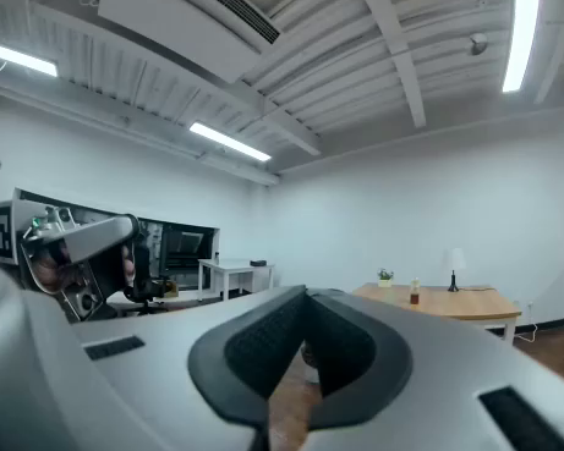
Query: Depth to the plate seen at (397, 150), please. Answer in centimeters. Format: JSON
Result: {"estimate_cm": null}
